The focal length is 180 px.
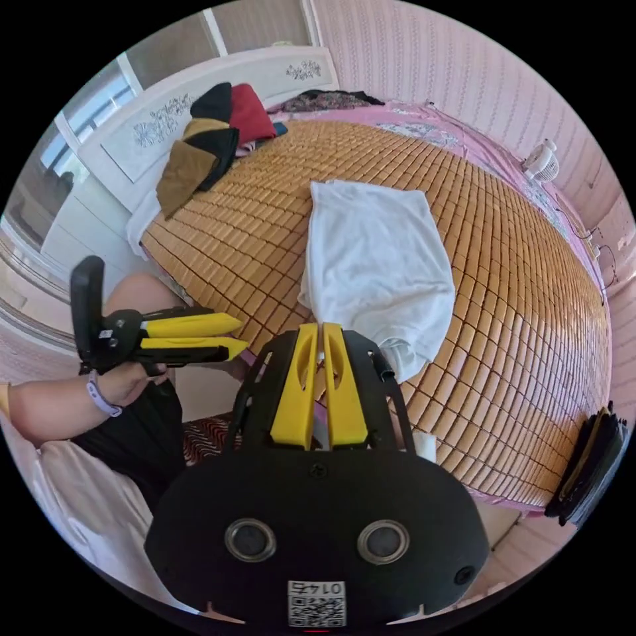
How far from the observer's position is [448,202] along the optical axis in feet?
0.91

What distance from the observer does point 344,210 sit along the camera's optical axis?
263 mm

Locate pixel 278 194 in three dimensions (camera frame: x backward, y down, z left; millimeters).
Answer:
(-319, -260, 80)

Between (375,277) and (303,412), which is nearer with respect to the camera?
(303,412)

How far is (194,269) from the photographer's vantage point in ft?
0.95

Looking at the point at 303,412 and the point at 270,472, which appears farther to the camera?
the point at 303,412

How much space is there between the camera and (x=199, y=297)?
272 mm

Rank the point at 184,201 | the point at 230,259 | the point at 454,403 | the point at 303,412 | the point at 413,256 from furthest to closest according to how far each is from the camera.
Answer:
the point at 184,201 → the point at 230,259 → the point at 413,256 → the point at 454,403 → the point at 303,412

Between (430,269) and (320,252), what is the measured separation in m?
0.15

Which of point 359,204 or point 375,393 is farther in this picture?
point 359,204

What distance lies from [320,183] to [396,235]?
18.4 cm

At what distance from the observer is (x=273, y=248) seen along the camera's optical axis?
0.28 metres

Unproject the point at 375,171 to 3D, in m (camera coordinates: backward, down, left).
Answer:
(-0.321, -0.338, -0.128)

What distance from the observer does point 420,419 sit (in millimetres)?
180

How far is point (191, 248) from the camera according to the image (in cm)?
30.9

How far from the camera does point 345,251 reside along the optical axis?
0.779 feet

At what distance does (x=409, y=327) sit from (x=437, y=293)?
0.220 feet

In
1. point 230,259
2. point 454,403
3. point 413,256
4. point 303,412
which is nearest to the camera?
point 303,412

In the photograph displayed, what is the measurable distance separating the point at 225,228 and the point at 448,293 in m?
0.39

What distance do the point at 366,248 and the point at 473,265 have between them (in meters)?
0.18

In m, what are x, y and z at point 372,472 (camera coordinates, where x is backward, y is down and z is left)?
(-0.042, 0.043, -0.016)

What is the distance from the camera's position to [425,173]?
31.3 centimetres
